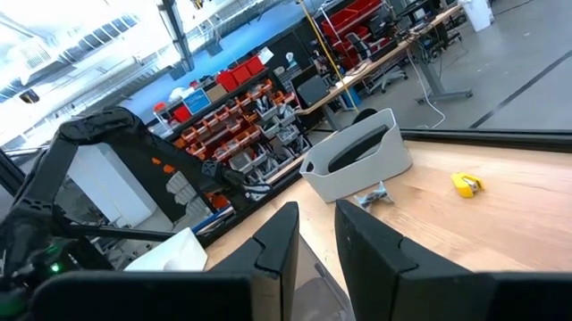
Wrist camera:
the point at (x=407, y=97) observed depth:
148.1 in.
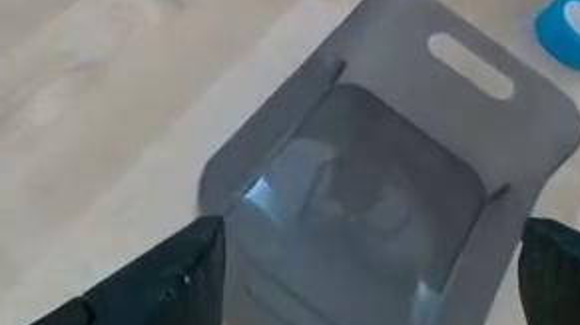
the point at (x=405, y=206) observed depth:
14.9 in.
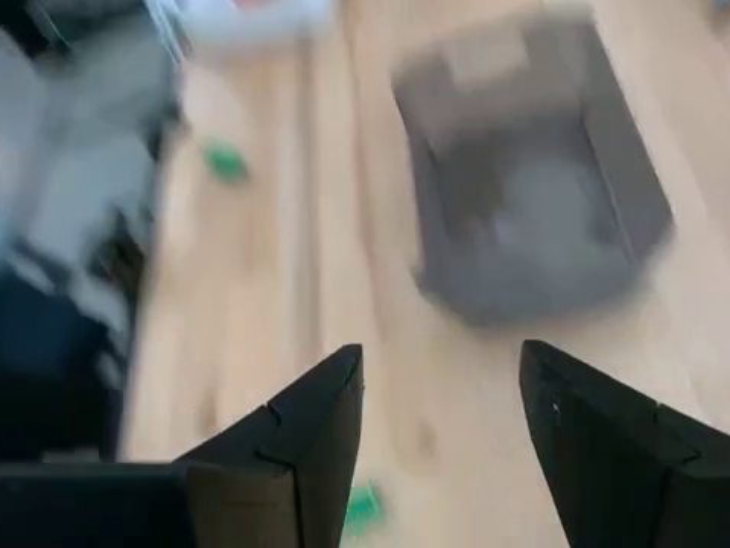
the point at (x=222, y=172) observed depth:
20.2 in.
